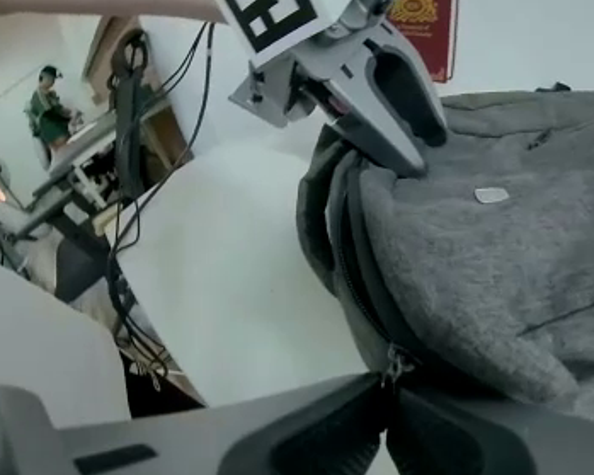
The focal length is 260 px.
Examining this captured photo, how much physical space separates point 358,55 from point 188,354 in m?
0.222

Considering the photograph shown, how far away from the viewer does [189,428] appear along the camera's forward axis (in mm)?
60

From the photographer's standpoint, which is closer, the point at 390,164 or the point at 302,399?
the point at 302,399

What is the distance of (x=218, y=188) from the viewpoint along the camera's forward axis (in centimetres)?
30.1

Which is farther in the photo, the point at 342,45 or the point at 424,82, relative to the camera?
the point at 424,82

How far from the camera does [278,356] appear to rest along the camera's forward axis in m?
0.139

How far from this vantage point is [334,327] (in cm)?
14.0

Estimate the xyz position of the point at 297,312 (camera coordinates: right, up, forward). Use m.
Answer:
(-0.001, -0.045, 0.156)

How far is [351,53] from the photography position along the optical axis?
145 millimetres

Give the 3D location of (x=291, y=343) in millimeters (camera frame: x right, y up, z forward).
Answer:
(-5, -59, 143)

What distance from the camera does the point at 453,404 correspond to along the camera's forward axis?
0.060 metres

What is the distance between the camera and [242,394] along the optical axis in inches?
5.19

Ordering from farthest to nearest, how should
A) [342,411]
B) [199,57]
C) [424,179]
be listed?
[199,57] > [424,179] > [342,411]

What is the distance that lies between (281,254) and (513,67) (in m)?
0.512

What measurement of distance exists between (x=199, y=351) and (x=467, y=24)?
1.979 ft

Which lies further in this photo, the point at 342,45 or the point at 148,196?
the point at 148,196

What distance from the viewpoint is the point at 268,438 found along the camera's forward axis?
0.055 metres

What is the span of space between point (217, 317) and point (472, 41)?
575 mm

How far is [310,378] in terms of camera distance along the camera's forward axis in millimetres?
125

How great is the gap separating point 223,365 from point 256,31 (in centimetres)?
19.6

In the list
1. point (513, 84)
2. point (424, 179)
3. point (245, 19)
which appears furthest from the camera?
point (513, 84)

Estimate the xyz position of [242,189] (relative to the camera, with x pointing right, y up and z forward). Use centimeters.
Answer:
(-5.8, 4.9, 27.9)

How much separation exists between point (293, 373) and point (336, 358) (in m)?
0.024
